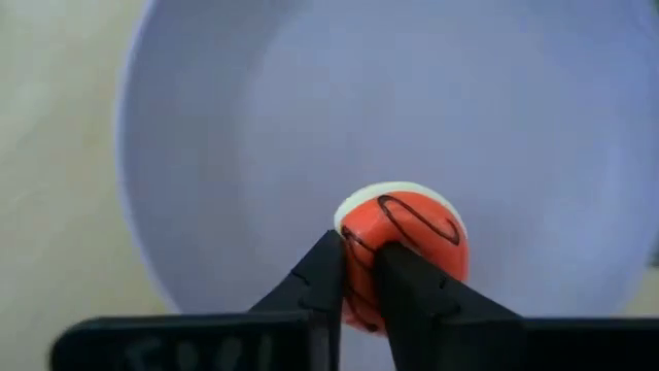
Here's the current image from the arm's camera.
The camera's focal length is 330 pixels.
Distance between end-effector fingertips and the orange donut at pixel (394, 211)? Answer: about 0.019 m
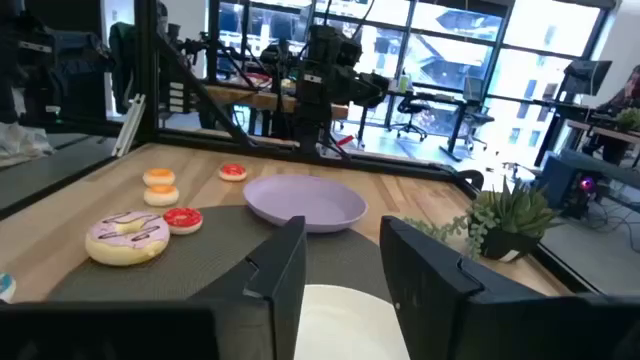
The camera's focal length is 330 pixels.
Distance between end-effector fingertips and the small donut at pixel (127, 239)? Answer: about 0.305 m
